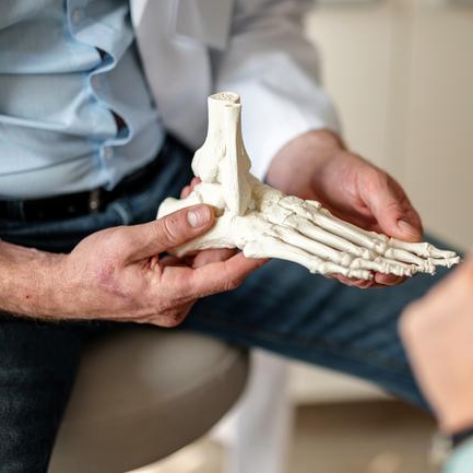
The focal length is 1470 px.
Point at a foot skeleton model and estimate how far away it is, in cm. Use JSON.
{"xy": [284, 215], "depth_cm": 107.9}
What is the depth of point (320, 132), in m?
1.306
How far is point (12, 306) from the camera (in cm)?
116.1
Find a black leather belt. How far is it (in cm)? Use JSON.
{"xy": [79, 200], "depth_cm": 125.3}
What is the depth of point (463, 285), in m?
0.851
